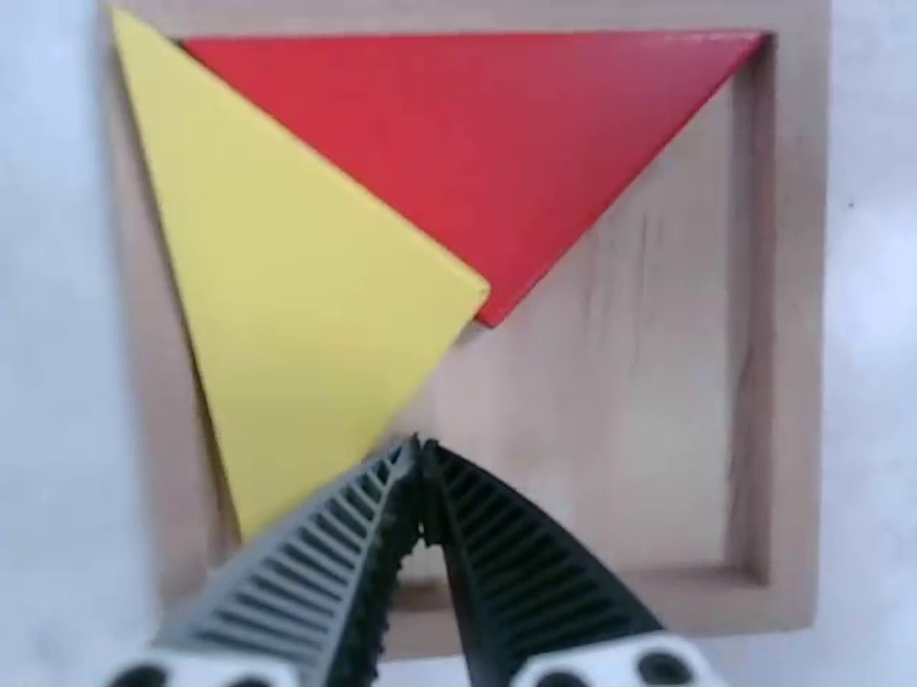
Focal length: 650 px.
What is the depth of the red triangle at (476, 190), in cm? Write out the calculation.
Real span ≈ 4.9 cm
Endpoints: (474, 35), (478, 321)
Apparent span = √((478 - 474)² + (321 - 35)²) = 286 px
Distance = focal length × real span / apparent span = 650 × 4.9 / 286 = 11.1 cm
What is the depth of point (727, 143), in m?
0.121
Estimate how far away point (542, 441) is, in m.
0.125
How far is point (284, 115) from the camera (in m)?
0.109
